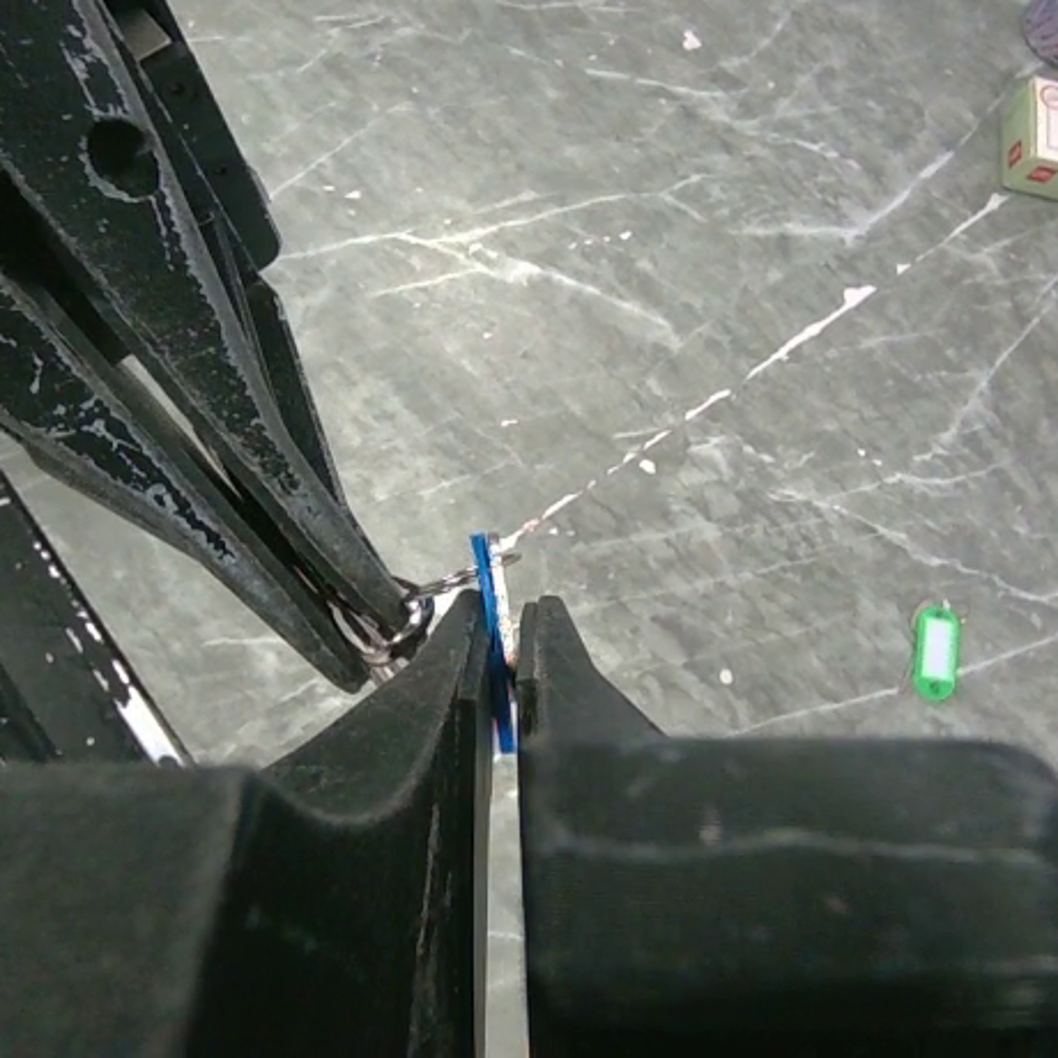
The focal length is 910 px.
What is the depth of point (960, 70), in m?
0.56
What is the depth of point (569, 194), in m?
0.49
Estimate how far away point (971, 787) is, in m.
0.03
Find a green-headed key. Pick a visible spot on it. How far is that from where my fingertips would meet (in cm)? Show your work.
Where the fingertips would meet: pixel (534, 602), depth ≈ 14.9 cm
Green-headed key: pixel (932, 652), depth ≈ 46.8 cm
Ahead = object depth − fingertip depth = 46.8 − 14.9 = 31.9 cm
Right of the fingertips ≈ 20.0 cm
Down from the fingertips ≈ 6.2 cm
Straight-line distance = √(ahead² + right² + down²) = √(31.9² + 20.0² + 6.2²) = 38.2 cm
